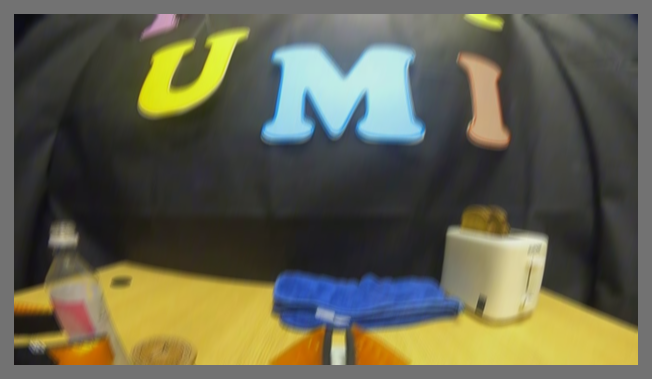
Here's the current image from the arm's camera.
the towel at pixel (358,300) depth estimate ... 0.41 m
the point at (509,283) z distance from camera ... 0.30 m
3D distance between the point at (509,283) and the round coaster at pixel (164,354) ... 0.50 m
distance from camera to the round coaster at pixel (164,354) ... 0.20 m
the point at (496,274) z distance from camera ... 0.32 m
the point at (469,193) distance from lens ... 0.57 m
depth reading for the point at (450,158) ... 0.57 m
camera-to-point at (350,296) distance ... 0.43 m
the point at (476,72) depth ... 0.59 m
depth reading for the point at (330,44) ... 0.62 m
